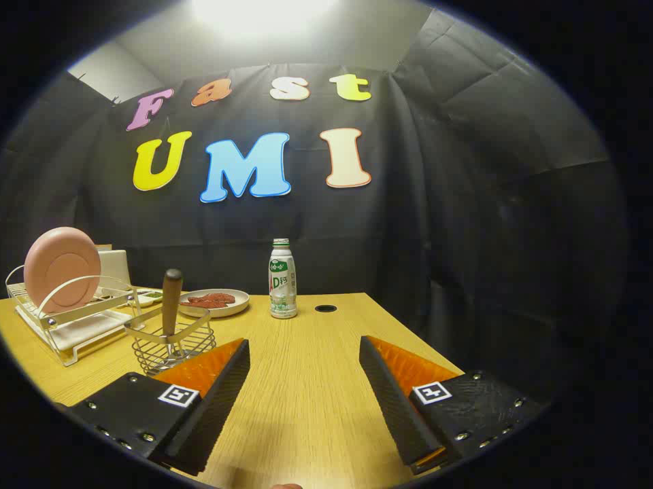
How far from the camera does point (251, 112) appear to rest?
771mm

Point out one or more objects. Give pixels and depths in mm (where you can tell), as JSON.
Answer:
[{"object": "pink plate", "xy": [62, 267]}, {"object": "spoon", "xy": [171, 302]}, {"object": "white wire dish rack", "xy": [69, 319]}, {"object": "green label", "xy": [282, 280], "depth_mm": 457}, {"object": "wooden table", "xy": [307, 407], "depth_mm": 156}, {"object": "wire basket", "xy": [173, 346]}]

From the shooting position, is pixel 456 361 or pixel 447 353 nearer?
pixel 456 361

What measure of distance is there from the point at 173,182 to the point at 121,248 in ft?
1.368

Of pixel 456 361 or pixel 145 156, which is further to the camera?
pixel 145 156

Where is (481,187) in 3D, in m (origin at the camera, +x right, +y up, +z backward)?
(0.452, 0.193, -0.509)

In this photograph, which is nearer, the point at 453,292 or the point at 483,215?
the point at 483,215

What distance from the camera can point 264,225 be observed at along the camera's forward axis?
75.2cm

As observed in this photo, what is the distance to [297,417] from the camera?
0.459ft

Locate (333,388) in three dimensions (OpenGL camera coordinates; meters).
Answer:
(0.012, -0.177, -0.192)

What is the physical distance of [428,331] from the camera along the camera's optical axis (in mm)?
709

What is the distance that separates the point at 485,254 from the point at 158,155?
130.4cm

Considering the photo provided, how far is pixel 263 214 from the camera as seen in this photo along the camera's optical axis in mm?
753

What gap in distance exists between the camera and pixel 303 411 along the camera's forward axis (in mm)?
149

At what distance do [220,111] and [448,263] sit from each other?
46.36 inches

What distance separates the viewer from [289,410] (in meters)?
0.151

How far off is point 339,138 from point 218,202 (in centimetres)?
54.9

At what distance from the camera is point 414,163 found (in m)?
0.797
